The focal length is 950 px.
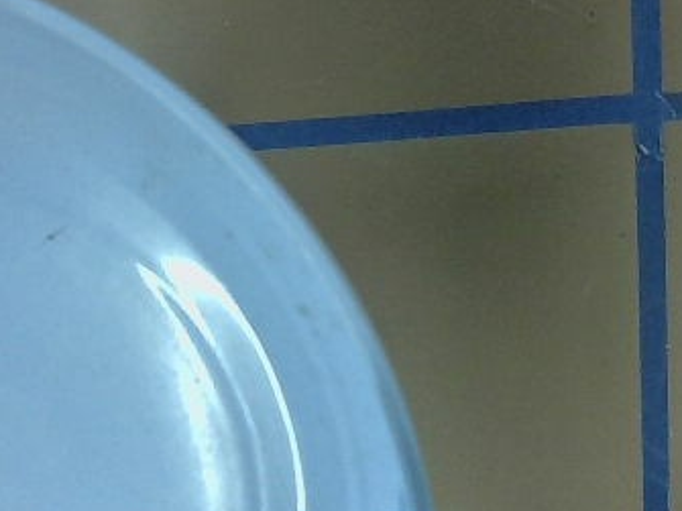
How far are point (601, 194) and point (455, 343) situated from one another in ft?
0.25

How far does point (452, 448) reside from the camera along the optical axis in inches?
14.13

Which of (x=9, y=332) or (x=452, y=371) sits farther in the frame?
(x=452, y=371)

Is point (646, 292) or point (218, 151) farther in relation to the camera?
point (646, 292)

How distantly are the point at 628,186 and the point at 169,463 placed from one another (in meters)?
0.21

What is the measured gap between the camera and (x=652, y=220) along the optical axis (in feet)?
1.10

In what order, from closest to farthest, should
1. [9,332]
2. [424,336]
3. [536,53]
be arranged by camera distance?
[9,332] → [536,53] → [424,336]

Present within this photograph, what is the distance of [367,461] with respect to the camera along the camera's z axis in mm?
174

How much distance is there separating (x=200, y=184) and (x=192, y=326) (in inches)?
1.14

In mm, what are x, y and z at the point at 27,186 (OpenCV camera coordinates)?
(-57, -13, 174)

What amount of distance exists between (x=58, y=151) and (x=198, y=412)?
0.06 metres

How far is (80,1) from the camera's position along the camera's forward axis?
1.114ft

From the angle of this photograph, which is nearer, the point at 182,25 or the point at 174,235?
the point at 174,235

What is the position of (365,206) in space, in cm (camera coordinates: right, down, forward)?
(0.9, -1.8, 34.4)

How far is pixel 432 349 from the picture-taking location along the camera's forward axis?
0.35 metres

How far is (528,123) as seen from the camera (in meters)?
0.33

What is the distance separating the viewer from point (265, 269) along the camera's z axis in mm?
171

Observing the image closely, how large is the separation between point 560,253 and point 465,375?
58 millimetres

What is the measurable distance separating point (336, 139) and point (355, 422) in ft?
0.60

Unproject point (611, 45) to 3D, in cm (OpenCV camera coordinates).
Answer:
(9.4, -7.3, 32.6)

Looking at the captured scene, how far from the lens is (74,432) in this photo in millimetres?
188

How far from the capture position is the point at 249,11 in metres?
0.34

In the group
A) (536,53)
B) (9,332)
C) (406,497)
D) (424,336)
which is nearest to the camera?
(406,497)
